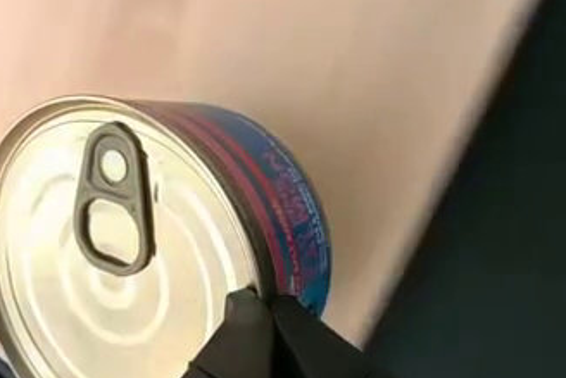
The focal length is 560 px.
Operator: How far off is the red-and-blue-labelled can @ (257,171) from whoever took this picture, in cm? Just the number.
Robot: 12.0
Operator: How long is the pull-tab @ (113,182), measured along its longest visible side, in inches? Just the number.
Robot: 1.3
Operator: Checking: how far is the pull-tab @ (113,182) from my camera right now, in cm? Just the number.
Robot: 12.0
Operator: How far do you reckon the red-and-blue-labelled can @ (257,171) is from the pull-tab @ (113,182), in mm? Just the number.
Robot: 31
